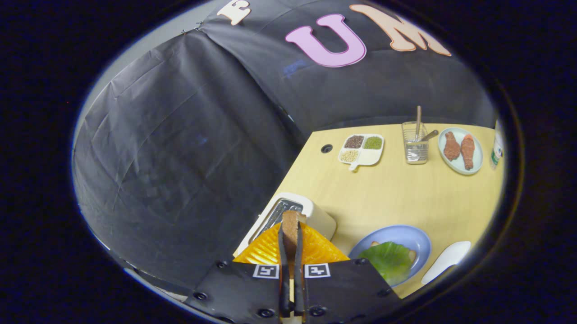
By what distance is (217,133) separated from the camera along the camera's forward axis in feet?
2.15

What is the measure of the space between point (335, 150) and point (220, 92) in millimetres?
676

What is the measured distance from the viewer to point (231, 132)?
0.69 meters

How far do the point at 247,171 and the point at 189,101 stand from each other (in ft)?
1.79

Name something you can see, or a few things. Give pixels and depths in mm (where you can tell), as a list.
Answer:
- wooden table (396, 193): 323 mm
- white tray (446, 261)
- white toaster (315, 214): 269 mm
- leafy greens (389, 260): 193 mm
- blue plate (416, 240)

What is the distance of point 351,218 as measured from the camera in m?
0.35

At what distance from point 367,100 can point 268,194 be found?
772 mm

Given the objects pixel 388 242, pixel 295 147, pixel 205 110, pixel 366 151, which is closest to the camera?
pixel 388 242

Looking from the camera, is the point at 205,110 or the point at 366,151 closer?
the point at 366,151

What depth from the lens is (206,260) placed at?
63.1cm

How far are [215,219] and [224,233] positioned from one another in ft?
0.39

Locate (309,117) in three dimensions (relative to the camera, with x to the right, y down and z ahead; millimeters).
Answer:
(93, -314, 761)

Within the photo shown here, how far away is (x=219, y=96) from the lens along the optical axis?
2.057ft

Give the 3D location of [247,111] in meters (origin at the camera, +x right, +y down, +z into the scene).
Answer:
(-0.239, -0.346, 0.711)

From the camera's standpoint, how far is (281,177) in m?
0.89

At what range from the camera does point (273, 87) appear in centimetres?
66.7

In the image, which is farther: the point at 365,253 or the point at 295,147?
the point at 295,147

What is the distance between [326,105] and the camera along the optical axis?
64.9cm
